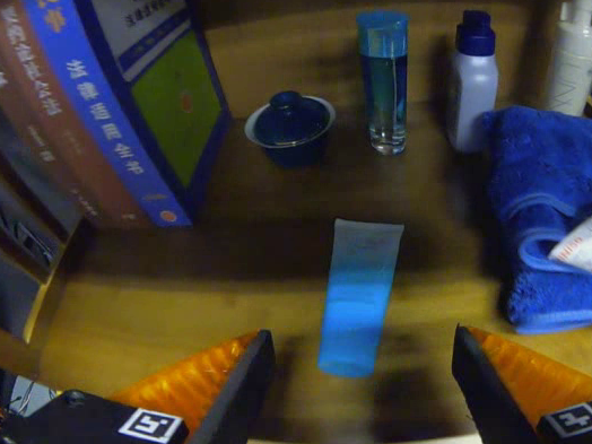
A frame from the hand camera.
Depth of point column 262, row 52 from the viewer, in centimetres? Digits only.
34.5

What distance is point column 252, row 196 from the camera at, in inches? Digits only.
12.7

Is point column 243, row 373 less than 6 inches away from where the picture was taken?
Yes

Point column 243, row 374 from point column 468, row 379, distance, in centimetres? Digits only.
7.9

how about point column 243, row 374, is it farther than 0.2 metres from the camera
No

